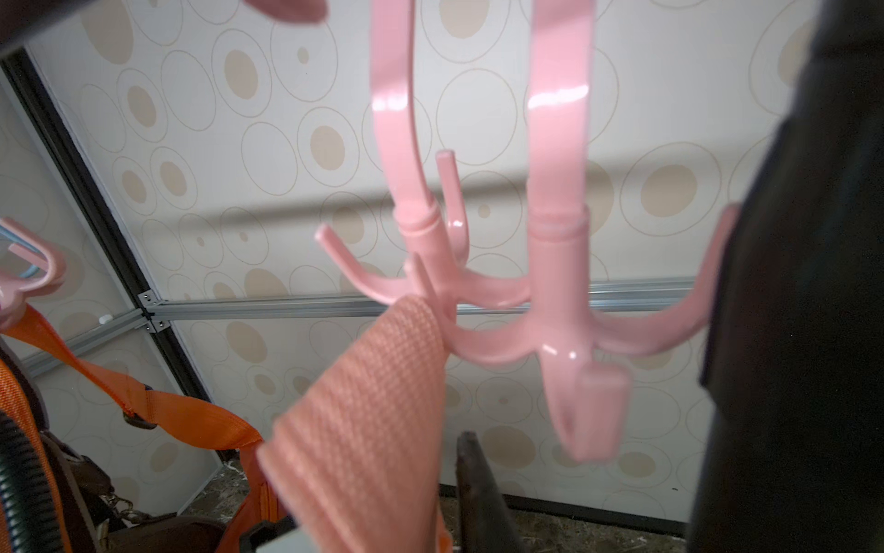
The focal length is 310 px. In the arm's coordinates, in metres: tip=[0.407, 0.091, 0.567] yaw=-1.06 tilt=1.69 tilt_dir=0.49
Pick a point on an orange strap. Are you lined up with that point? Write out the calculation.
Orange strap: at (204, 425)
Spot straight below the gripper: (442, 451)
Error right in the image ≈ -0.257 m
Error up in the image ≈ 0.168 m
Image right, in the arm's axes = (cos(yaw), sin(yaw)) = (cos(-1.06), sin(-1.06)) = (0.489, -0.872)
Image up, in the arm's axes = (-sin(yaw), cos(yaw)) = (0.872, 0.489)
Move = error right × image right + error up × image up = -0.257 × (0.489, -0.872) + 0.168 × (0.872, 0.489) = (0.021, 0.306) m
New position = tip + move = (0.407, 0.091) + (0.021, 0.306) = (0.428, 0.397) m
Distance to move = √(0.021² + 0.306²) = 0.307 m
Lined up (within 0.02 m)? 0.307 ≥ 0.02, so no
